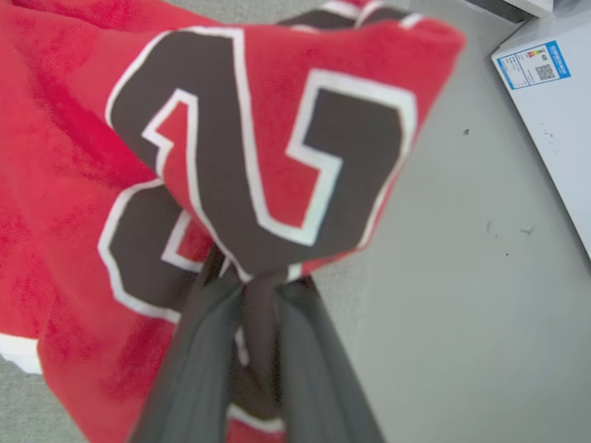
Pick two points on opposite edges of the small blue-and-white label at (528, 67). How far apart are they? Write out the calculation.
Physical span ≈ 9.9 cm
Edges: (502, 76), (562, 58)
Span in pixels = sqrt((562 - 502)^2 + (76 - 58)^2) = 63 px
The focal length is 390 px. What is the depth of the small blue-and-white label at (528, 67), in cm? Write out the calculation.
Depth = focal length * physical span / span in pixels = 390 * 9.9 / 63 = 61.3 cm
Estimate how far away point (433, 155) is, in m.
0.73
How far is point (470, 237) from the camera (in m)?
0.77
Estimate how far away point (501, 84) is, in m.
0.77
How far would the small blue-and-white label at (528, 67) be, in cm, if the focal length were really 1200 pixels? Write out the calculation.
Depth = focal length * physical span / span in pixels = 1200 * 9.9 / 63 = 188.6 cm
